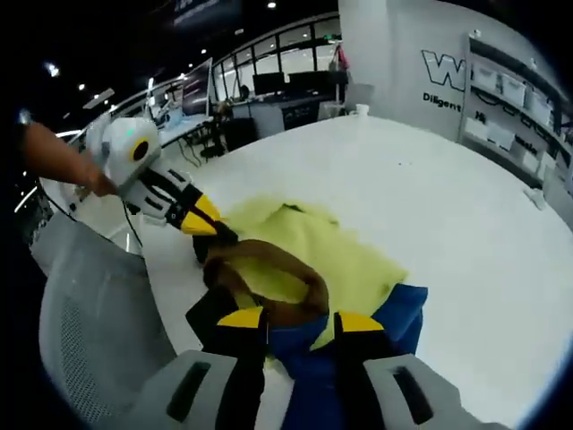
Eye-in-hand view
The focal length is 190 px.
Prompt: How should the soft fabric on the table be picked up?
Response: Pinch a fold or edge of the fabric gently between the fingertips and lift it slowly.

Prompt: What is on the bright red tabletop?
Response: The tabletop is white; crumpled fabrics lie on it.

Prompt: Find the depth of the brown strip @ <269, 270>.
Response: 18.4 cm.

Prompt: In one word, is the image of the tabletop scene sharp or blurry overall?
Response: Blurry

